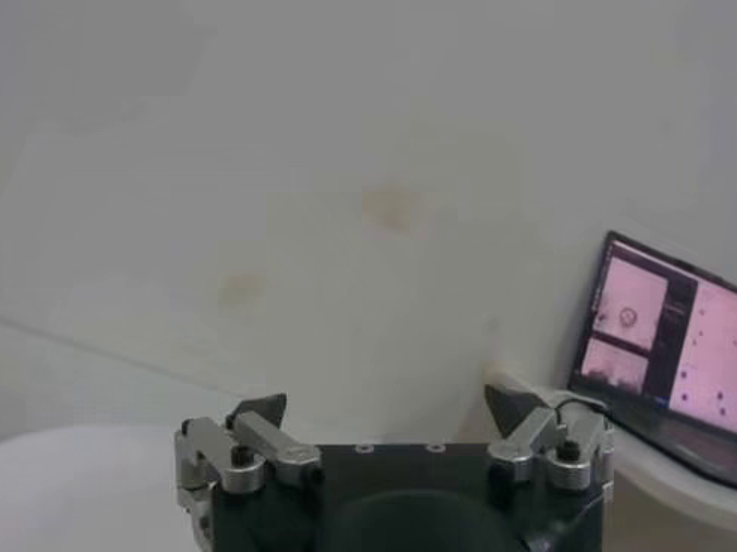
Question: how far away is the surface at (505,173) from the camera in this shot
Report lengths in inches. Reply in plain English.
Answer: Looks like 28.8 inches.

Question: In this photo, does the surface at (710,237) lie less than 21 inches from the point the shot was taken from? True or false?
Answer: False

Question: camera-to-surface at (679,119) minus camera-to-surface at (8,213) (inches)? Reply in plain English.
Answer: That's about 6.1 inches.

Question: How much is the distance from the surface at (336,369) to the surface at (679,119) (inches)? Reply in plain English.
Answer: roughly 25.9 inches

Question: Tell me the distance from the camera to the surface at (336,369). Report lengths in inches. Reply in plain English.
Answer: 28.1 inches.

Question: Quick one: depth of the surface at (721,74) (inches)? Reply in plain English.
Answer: Looks like 30.9 inches.

